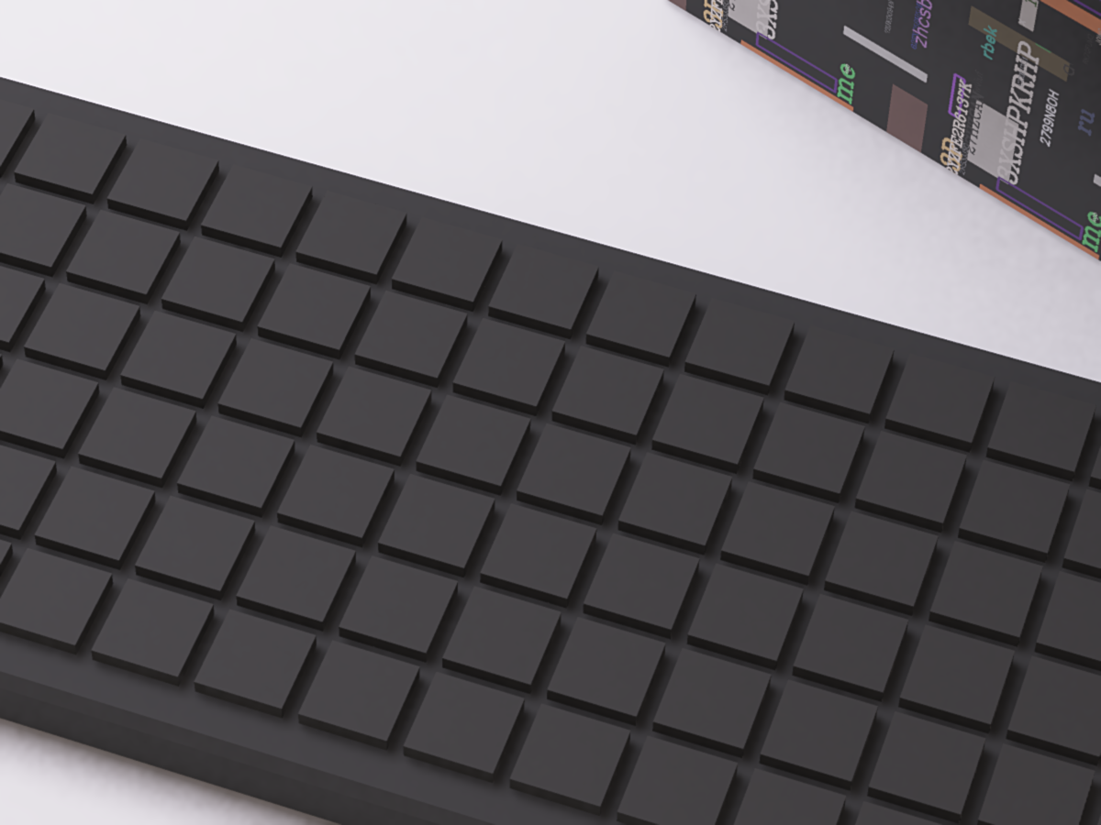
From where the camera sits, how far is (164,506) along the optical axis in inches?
26.48

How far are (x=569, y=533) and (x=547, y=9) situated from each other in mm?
144

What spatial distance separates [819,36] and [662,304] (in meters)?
0.08

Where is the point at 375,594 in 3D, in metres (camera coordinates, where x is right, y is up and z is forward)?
(-0.030, -0.032, 0.658)

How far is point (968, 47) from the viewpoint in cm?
71.5

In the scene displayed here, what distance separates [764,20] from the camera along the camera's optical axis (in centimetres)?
75.2

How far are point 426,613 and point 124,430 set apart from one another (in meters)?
0.07

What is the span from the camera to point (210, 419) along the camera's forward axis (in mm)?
681

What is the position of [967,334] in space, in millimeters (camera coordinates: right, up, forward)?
(79, 15, 718)

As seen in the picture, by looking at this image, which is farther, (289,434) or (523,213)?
(523,213)

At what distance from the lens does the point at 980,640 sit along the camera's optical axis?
0.66 meters

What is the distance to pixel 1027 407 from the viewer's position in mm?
686

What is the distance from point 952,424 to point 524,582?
8.5 cm

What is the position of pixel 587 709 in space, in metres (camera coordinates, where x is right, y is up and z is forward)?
(0.006, -0.051, 0.647)

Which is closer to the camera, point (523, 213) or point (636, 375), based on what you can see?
point (636, 375)

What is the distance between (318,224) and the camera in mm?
710

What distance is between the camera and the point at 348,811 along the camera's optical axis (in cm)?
64.3

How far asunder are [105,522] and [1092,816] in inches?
7.02

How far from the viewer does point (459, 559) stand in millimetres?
663

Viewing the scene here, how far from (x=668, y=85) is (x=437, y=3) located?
5.1cm
